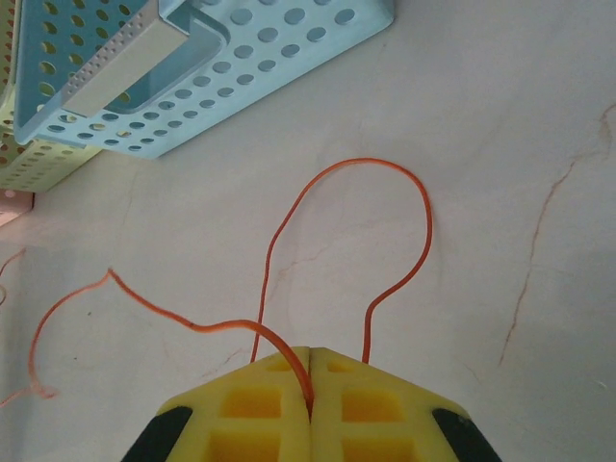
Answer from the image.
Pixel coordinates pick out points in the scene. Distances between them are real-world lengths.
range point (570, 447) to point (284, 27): 178 mm.
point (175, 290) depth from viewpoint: 240 mm.
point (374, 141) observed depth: 165 mm.
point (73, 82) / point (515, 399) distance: 215 mm.
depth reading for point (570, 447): 112 mm.
